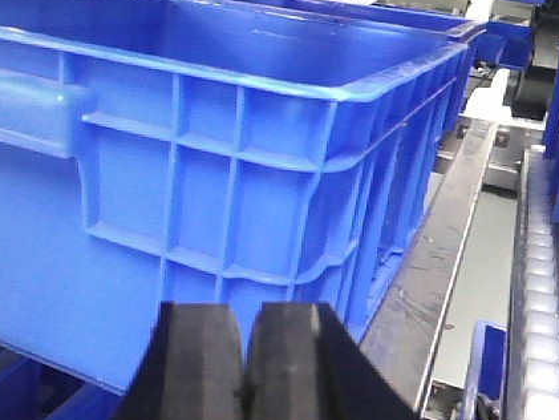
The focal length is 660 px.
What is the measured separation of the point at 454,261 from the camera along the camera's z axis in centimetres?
48.7

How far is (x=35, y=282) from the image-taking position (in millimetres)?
305

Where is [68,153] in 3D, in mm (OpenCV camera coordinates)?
(-82, -22, 253)

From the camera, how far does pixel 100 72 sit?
24.8 centimetres

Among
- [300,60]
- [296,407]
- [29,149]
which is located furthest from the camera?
[300,60]

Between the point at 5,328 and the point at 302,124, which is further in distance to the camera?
the point at 5,328

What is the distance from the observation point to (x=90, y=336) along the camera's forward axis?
299 mm

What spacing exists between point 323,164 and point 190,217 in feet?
0.191

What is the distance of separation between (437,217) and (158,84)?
0.374 m

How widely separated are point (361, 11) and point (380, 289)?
619 millimetres

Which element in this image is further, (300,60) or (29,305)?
(300,60)

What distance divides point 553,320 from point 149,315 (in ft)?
1.062

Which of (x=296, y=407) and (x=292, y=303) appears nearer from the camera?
(x=296, y=407)

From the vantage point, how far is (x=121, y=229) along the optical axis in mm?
273

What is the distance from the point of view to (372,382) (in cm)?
9.0

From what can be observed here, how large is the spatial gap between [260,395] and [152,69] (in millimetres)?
175

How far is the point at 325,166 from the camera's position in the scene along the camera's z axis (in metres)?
0.242

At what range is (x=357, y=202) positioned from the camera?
29.8 cm

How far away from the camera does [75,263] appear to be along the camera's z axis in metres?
0.290

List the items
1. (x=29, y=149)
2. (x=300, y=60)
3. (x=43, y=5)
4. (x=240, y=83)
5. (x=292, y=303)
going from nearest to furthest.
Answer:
(x=292, y=303)
(x=240, y=83)
(x=29, y=149)
(x=43, y=5)
(x=300, y=60)

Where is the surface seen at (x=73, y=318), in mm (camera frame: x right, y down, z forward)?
(-94, 50, 301)

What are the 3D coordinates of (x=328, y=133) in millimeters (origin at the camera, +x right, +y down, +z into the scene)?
(17, -27, 234)

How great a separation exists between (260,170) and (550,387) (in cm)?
25.7
